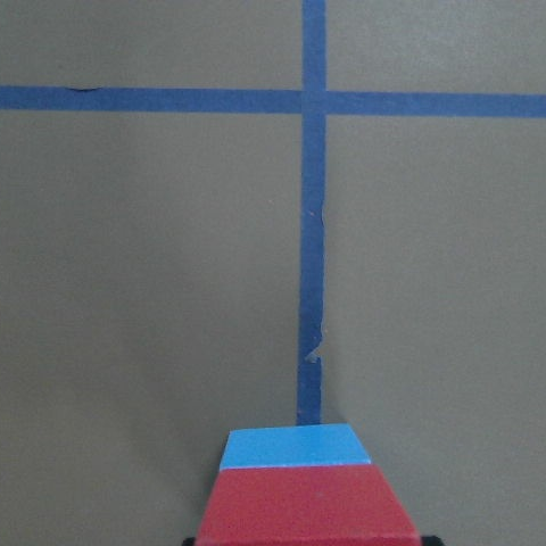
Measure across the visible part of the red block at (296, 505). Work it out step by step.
Actual span ≈ 5.0 cm
Edges: (208, 505), (400, 505)
Apparent span = 400 − 208 = 192 px
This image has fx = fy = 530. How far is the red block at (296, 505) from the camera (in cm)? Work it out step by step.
Depth = focal length × actual span ÷ apparent span = 530 × 5.0 ÷ 192 = 13.8 cm
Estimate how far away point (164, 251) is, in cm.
21.5
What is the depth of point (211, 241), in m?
0.215
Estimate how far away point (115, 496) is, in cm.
21.1
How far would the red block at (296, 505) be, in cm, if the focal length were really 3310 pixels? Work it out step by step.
Depth = focal length × actual span ÷ apparent span = 3310 × 5.0 ÷ 192 = 86.2 cm
